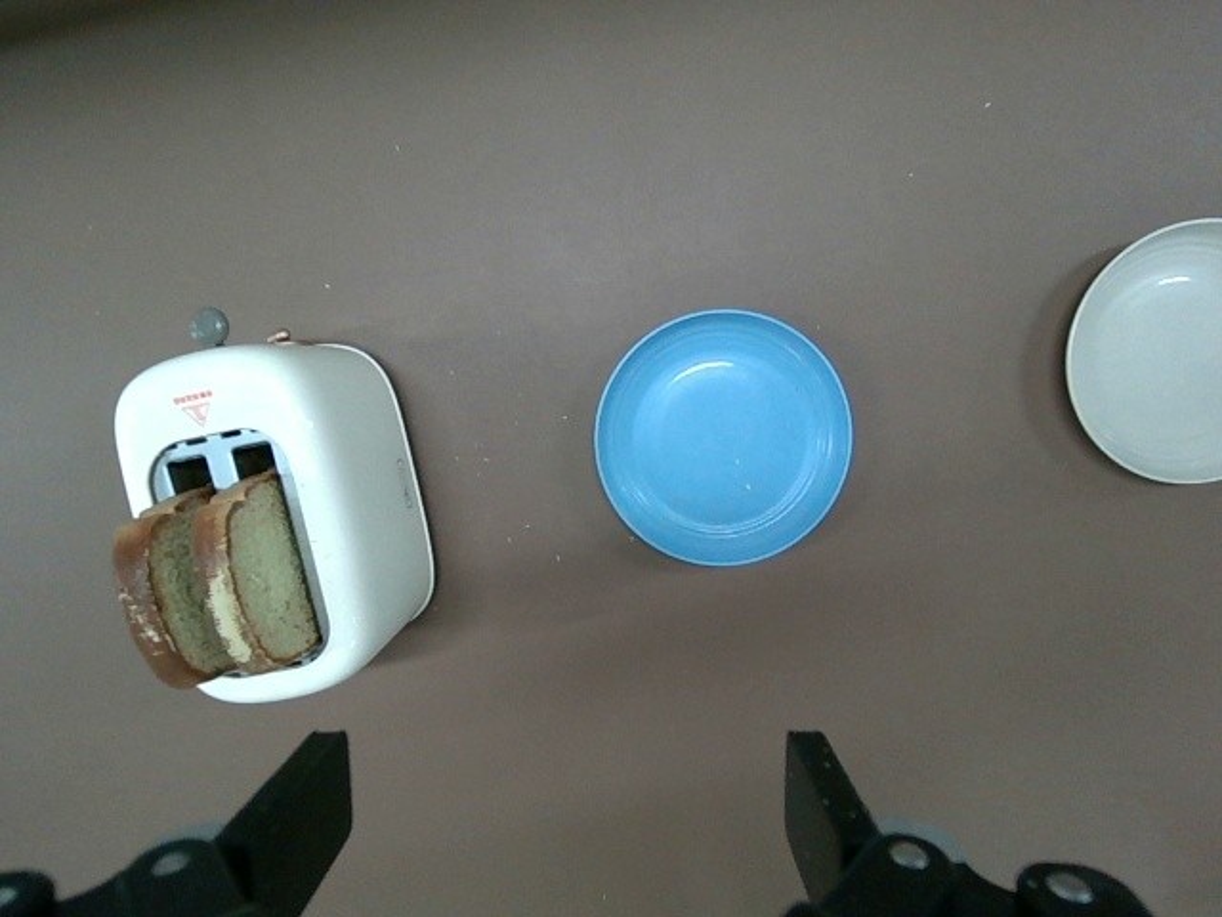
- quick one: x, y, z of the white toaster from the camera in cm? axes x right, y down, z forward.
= (-16.9, 0.8, 47.5)
